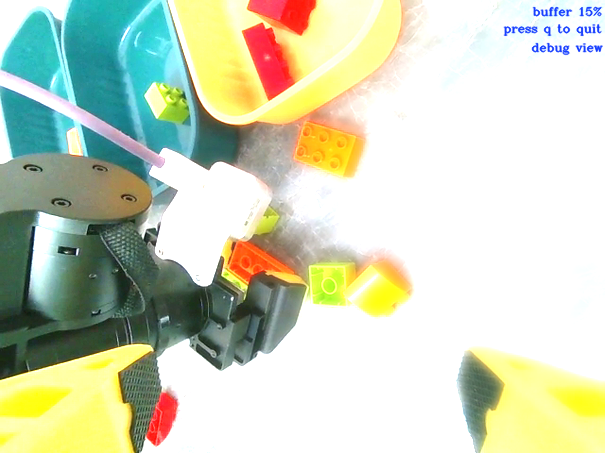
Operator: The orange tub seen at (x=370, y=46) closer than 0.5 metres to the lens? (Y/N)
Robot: Y
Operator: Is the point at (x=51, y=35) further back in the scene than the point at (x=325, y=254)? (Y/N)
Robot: Y
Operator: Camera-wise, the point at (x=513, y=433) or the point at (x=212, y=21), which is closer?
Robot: the point at (x=513, y=433)
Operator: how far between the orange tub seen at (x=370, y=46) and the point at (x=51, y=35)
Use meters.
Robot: 0.447 metres
